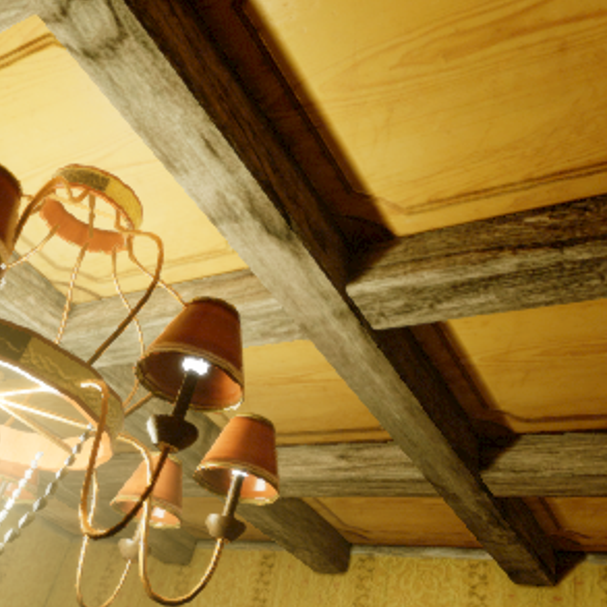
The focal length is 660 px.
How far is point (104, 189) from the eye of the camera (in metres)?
1.33

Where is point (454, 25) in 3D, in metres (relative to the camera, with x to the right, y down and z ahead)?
(0.22, -0.41, 0.95)

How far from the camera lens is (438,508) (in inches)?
96.0

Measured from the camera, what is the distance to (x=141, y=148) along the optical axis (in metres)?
1.28

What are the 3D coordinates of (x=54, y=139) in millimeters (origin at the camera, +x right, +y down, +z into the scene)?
(-498, -332, 1308)

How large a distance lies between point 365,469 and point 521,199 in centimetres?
114

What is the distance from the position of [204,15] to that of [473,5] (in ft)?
1.36

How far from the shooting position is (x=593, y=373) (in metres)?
1.58

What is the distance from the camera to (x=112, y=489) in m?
2.66

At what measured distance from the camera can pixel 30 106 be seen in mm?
1248

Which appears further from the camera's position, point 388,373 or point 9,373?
point 9,373

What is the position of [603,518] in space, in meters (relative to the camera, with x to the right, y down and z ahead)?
(0.98, 0.69, 2.22)

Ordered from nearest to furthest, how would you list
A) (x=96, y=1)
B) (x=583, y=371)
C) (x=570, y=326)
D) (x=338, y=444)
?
(x=96, y=1), (x=570, y=326), (x=583, y=371), (x=338, y=444)

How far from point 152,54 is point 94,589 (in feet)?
10.6

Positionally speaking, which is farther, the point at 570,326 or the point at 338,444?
the point at 338,444

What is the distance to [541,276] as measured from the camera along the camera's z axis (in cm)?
118

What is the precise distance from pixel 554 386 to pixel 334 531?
1477 millimetres

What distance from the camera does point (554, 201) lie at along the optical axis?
1.18m

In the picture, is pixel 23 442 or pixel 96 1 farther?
pixel 23 442

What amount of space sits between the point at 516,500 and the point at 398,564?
0.81 meters

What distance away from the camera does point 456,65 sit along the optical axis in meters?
1.00

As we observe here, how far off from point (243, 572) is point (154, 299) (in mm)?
1937

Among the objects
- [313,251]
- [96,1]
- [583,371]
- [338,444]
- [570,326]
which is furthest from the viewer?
[338,444]
